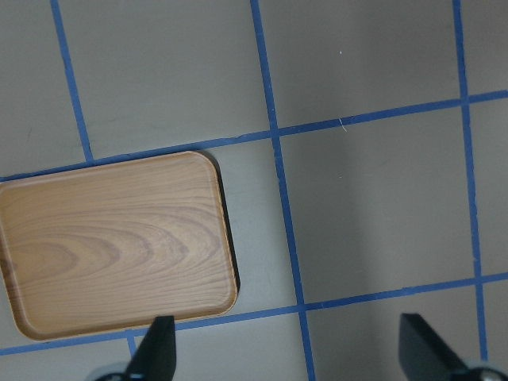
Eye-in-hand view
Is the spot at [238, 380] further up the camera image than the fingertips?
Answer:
No.
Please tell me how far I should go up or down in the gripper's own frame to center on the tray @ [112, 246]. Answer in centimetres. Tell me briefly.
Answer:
Move the gripper 5.0 centimeters down.
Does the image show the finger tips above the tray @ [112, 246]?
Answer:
No.
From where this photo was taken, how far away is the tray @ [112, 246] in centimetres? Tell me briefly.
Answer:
Approximately 49.0 centimeters.
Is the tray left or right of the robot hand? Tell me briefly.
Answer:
It's left for the tray.
